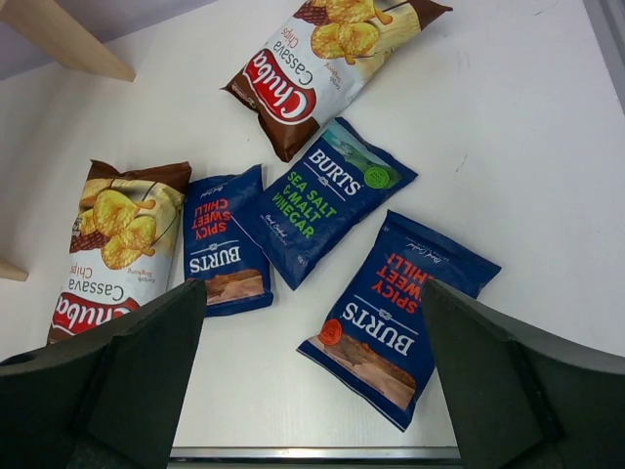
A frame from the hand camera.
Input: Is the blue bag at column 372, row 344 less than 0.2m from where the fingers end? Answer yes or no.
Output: No
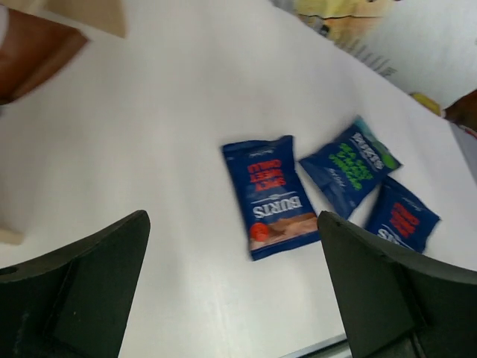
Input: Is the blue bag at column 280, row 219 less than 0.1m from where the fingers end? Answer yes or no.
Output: No
